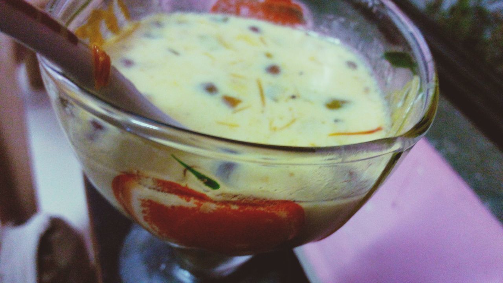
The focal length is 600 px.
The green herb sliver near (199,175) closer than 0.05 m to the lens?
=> no
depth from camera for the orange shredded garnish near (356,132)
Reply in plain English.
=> 0.173 m from the camera.
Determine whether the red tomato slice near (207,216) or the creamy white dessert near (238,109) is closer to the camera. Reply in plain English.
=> The red tomato slice is closest.
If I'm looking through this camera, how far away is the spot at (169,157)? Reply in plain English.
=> Looks like 0.125 m.
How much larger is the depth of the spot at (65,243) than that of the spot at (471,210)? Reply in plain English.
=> Depth difference is 0.032 m.
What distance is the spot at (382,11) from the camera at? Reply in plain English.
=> Looks like 0.203 m.
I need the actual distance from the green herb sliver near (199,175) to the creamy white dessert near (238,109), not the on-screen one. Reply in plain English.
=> roughly 0.045 m
